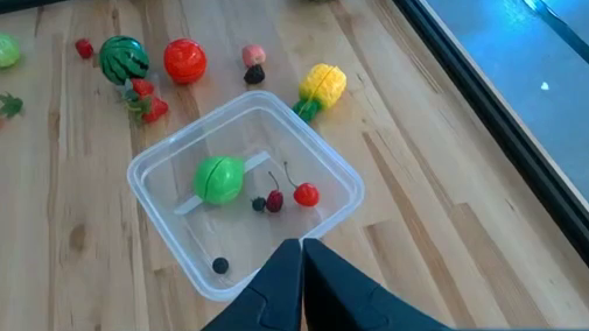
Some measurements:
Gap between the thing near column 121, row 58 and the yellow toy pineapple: 194 millimeters
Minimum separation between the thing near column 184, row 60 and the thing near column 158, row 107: 37 millimeters
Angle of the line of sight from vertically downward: 34°
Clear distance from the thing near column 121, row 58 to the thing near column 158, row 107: 39 millimeters
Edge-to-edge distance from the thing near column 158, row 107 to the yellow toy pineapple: 156 millimeters
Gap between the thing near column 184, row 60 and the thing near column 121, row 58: 22 millimeters
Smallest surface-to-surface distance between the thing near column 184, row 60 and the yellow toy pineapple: 126 millimeters
